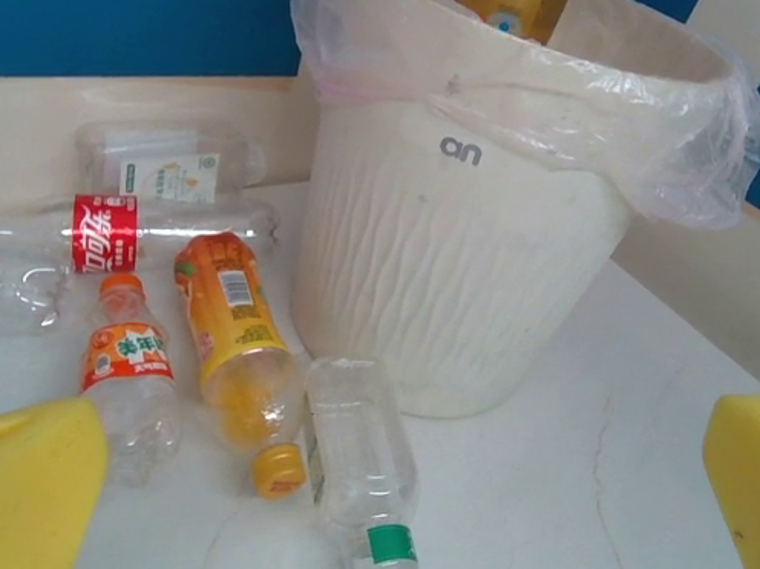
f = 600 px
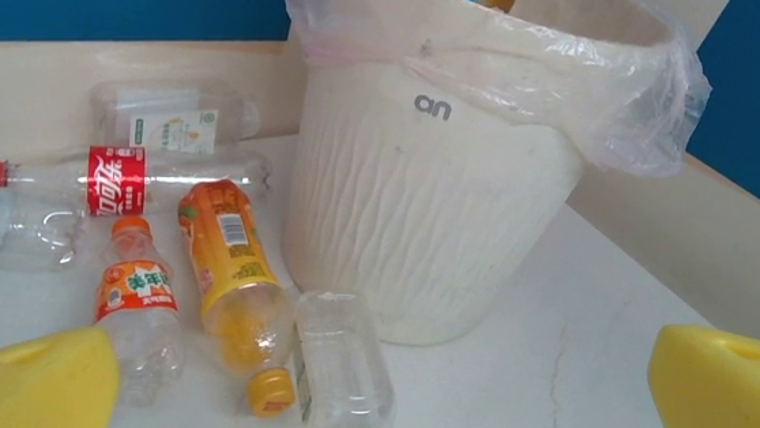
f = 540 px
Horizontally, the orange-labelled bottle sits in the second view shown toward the left.
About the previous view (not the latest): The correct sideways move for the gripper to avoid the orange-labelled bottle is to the right.
